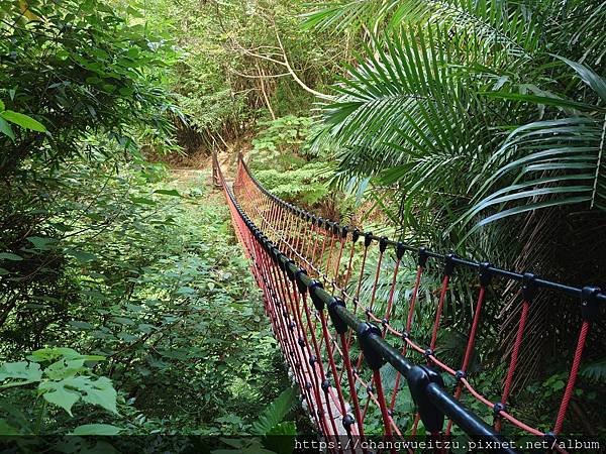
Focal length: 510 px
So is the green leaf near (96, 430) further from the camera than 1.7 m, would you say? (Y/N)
N
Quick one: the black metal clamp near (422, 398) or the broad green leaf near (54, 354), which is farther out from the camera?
the broad green leaf
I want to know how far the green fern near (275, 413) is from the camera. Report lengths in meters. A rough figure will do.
~1.8 m
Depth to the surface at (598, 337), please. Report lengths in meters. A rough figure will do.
~2.0 m
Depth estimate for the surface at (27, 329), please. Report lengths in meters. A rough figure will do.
~2.2 m
